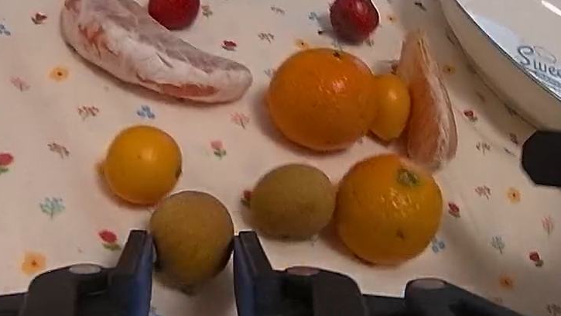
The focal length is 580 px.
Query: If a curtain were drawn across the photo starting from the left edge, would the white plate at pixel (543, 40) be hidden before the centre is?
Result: No.
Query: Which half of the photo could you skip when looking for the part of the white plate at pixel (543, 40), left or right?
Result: Left.
